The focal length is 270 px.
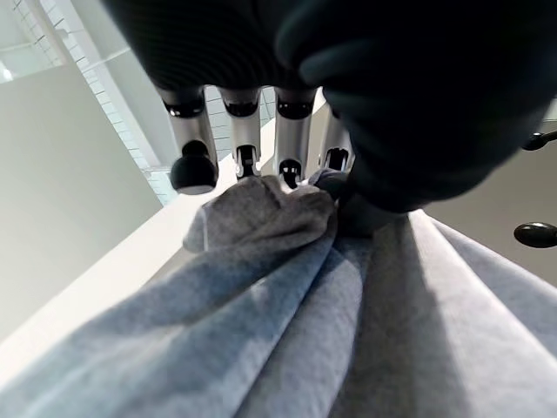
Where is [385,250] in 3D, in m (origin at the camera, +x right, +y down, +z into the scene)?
(0.029, 0.008, 0.080)

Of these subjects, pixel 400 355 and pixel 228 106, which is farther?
pixel 228 106

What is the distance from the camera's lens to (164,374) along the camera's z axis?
2.02 inches

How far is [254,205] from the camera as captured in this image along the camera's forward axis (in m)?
0.083

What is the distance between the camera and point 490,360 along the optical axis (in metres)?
0.056

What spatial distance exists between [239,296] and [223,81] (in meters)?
0.060

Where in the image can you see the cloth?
(260, 219)

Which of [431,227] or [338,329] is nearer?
[338,329]

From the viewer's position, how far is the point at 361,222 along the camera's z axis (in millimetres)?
85

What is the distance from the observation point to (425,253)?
2.97 inches

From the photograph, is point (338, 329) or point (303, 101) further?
point (303, 101)

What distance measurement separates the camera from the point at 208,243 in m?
0.082

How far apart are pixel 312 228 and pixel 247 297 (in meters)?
0.029

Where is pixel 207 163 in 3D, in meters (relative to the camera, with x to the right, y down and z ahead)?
(-0.031, -0.025, 0.110)

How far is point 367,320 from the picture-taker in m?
0.068

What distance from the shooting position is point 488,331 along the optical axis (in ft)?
0.198

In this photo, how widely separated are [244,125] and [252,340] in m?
0.103

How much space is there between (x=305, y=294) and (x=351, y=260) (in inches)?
0.73
